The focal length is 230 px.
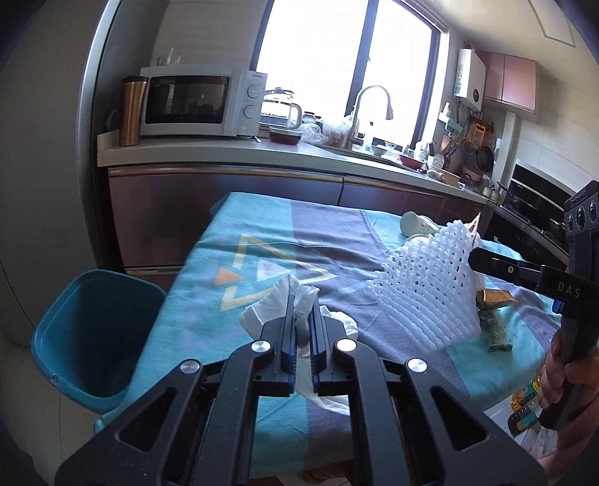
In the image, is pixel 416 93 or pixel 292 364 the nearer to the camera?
pixel 292 364

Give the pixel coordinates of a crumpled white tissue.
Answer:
(268, 312)

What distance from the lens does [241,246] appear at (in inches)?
11.92

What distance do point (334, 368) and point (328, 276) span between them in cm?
21.8

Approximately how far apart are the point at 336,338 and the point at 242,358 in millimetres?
39

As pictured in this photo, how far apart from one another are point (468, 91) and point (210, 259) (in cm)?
220.7

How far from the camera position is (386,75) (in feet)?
4.137

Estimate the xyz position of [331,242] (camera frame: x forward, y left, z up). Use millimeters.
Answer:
(371, -50, -1)

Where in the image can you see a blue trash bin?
(86, 336)

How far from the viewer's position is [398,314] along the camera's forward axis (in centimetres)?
22.2

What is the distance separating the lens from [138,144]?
0.486 metres

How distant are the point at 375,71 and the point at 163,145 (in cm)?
147.8

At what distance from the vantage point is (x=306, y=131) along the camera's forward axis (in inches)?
41.35

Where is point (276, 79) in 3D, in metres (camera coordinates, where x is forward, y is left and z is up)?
(1.056, 0.140, 0.915)

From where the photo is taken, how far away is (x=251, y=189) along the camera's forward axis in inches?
24.81

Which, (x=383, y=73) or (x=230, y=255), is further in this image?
(x=383, y=73)

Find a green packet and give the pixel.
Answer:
(493, 330)

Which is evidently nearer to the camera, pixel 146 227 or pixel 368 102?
pixel 146 227

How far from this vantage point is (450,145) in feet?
4.811

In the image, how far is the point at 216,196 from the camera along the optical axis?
59.9 centimetres
